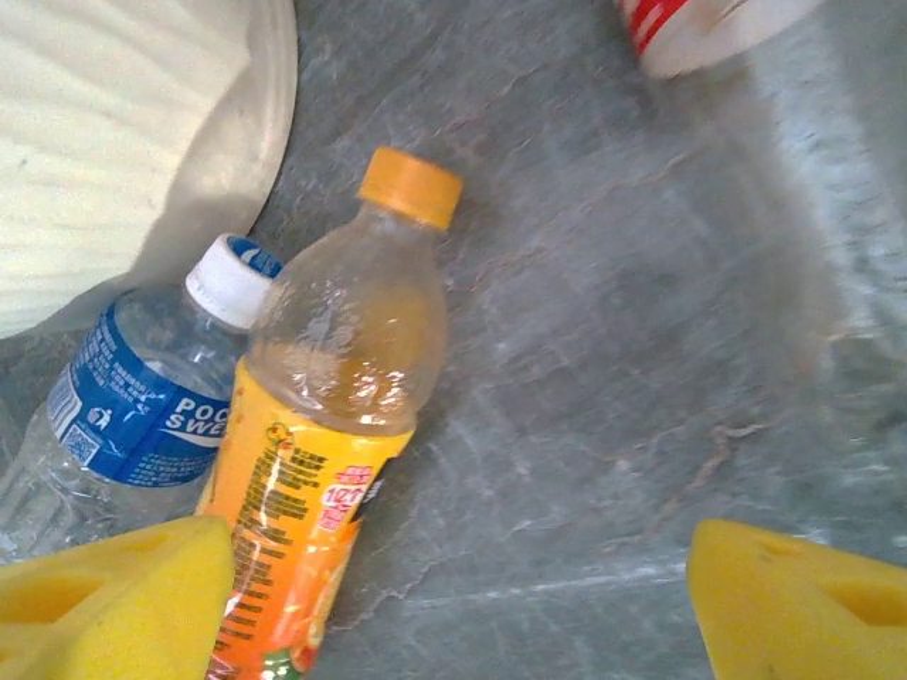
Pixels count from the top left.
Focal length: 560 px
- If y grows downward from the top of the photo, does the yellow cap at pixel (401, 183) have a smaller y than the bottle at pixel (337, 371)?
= yes
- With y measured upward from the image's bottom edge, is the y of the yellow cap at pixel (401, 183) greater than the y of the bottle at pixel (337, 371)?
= yes
